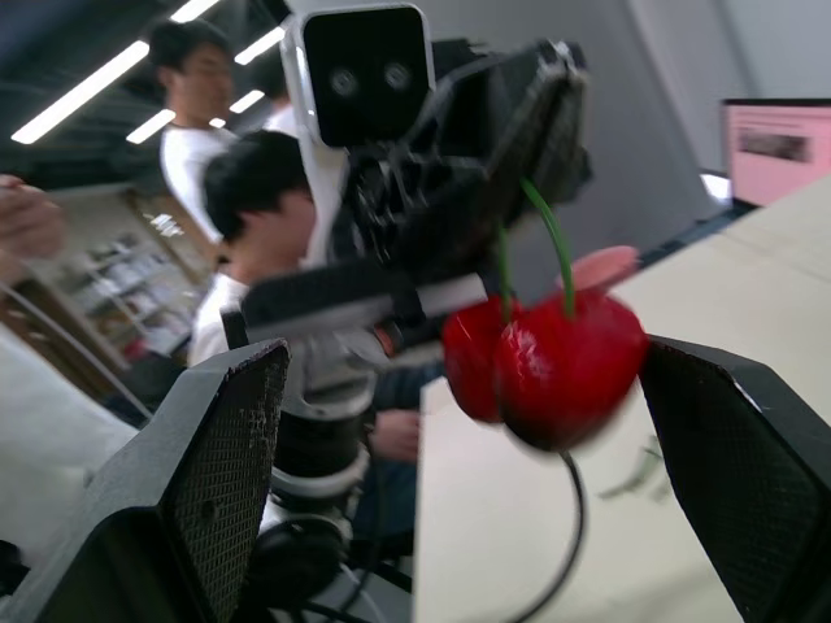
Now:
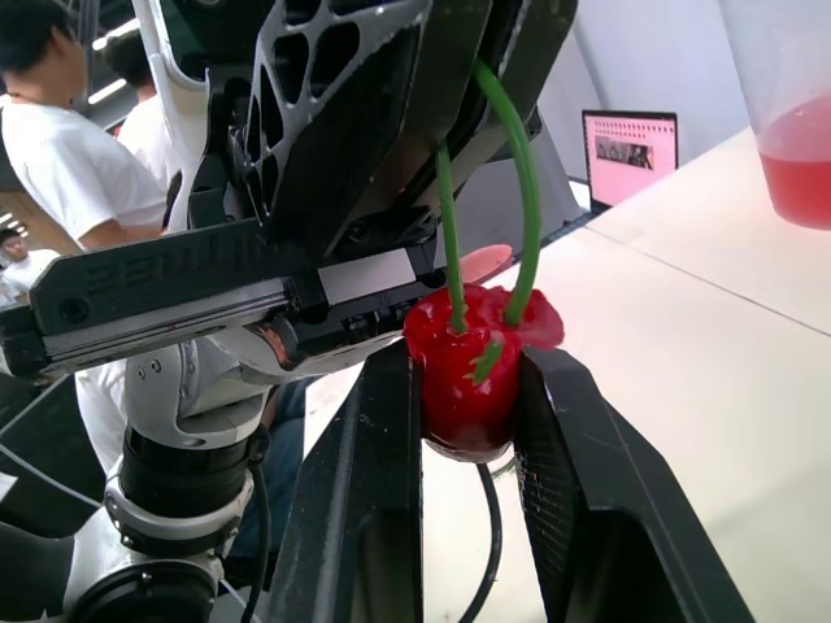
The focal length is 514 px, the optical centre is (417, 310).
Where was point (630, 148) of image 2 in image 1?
[782, 140]
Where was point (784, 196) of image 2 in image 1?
out of view
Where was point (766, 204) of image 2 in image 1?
out of view
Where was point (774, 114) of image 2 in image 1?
out of view
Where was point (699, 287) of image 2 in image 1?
out of view
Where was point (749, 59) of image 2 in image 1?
out of view
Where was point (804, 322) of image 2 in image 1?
out of view
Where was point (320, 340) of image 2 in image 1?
moved
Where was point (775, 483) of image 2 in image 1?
out of view
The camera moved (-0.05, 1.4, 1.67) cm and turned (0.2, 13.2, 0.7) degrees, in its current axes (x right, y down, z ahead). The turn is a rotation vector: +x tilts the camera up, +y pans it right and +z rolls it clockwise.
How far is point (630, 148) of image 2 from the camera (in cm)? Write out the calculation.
Match in image 1: (782, 140)
Lens distortion: small
With the camera's turn undone = (782, 140) rotated by (-0.2, -13.2, -0.7) degrees = (625, 159)
Shift in y = 159 − 148 = 11 px
Pixels from centre = 159 − 310 = -151 px
Depth = (focal length × move down − pixels from centre × move ahead) ÷ shift = (514 × 1.4 − (-151) × 1.67) ÷ 11 = (719.6 − (-252.17)) ÷ 11 = 971.77 ÷ 11 = 88.3 cm
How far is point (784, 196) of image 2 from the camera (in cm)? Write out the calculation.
Match in image 1: out of view, so can't triangulate
Estimated depth ≈ 42.8 cm
